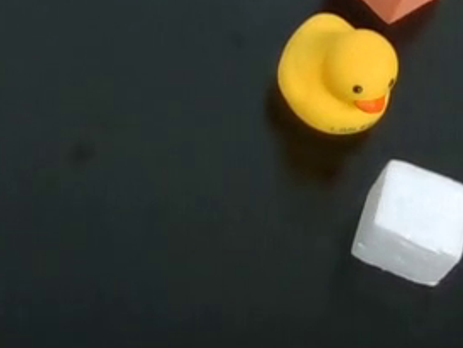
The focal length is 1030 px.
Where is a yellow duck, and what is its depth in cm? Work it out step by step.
Location: (338, 67)
Opposite edges: (282, 53), (389, 99)
Apparent size = √((389 - 282)² + (99 - 53)²) = 116 px
Real size ≈ 5.3 cm
Distance = focal length · real size / apparent size = 1030 · 5.3 / 116 = 47.1 cm
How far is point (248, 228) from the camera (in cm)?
43.4
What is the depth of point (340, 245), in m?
0.43
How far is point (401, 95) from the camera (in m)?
0.48
